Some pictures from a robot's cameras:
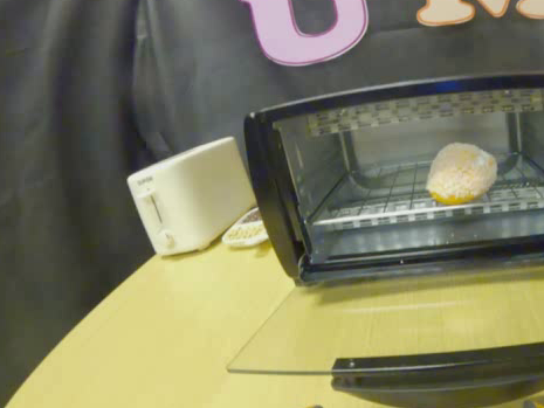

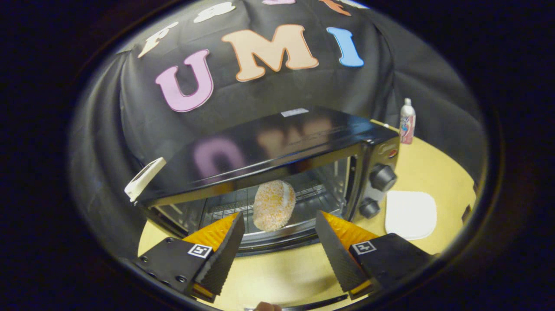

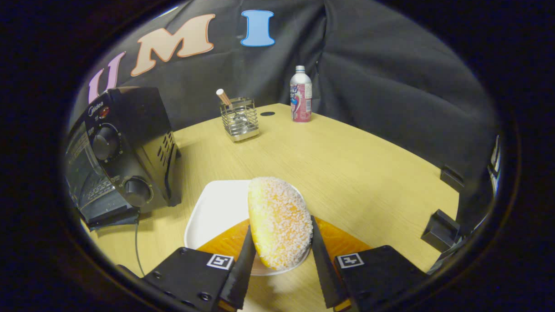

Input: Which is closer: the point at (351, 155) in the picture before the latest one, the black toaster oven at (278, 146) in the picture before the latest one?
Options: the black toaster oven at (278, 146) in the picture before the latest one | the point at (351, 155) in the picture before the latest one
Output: the point at (351, 155) in the picture before the latest one
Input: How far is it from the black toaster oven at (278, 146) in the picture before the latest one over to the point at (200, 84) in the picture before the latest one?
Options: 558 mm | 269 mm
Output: 558 mm
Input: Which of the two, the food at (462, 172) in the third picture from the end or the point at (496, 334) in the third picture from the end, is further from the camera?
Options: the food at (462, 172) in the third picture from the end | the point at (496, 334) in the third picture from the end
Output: the food at (462, 172) in the third picture from the end
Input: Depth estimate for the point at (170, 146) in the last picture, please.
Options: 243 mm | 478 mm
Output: 243 mm
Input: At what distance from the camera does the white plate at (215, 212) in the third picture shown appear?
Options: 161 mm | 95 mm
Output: 161 mm
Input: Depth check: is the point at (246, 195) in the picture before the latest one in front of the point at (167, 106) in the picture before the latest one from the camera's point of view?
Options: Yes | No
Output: Yes
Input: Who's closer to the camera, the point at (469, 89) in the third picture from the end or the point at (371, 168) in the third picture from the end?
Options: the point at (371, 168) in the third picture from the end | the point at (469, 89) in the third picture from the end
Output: the point at (469, 89) in the third picture from the end
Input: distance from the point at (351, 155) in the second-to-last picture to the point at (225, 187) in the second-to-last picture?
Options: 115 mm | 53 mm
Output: 115 mm
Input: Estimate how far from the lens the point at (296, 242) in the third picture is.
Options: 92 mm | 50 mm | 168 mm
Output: 92 mm
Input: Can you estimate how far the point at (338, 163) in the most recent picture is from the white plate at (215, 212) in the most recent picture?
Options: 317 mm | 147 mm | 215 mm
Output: 215 mm
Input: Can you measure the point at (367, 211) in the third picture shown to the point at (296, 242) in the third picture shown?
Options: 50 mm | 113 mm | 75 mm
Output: 113 mm
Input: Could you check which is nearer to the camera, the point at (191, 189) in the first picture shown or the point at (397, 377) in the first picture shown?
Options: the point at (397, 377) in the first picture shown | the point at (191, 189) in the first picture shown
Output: the point at (397, 377) in the first picture shown
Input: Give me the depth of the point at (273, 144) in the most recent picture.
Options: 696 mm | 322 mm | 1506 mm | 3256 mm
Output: 322 mm
